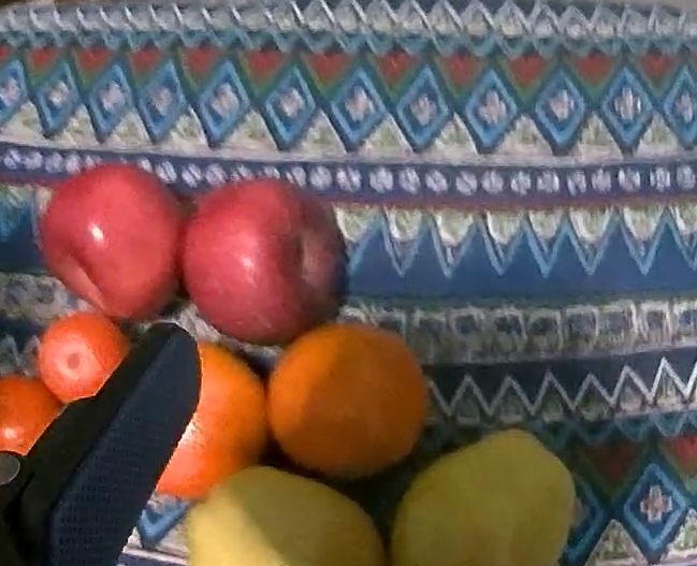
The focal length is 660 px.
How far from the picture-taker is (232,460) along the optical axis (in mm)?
249

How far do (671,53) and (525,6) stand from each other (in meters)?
0.087

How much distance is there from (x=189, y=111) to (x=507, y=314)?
19.8 cm

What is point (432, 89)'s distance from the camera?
0.337 meters

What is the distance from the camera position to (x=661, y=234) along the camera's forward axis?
30.1 centimetres

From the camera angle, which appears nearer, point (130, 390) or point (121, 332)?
point (130, 390)

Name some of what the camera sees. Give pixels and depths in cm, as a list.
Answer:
- cloth [589,212]: 31.3 cm

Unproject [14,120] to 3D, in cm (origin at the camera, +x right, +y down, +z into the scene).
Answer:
(-20.3, -8.6, 35.3)

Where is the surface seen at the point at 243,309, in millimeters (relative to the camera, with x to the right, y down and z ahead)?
(-42, 11, 262)

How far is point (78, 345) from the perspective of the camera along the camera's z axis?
0.274 m

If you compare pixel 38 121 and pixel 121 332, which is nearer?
pixel 121 332

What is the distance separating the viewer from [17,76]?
356 mm

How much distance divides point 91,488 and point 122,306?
208 mm

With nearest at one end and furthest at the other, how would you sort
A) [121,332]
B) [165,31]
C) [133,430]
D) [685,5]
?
[133,430] < [121,332] < [165,31] < [685,5]

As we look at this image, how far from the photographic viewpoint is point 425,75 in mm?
338

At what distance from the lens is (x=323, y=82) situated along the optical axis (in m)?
0.343

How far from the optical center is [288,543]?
216mm

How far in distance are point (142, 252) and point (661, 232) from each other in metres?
0.242
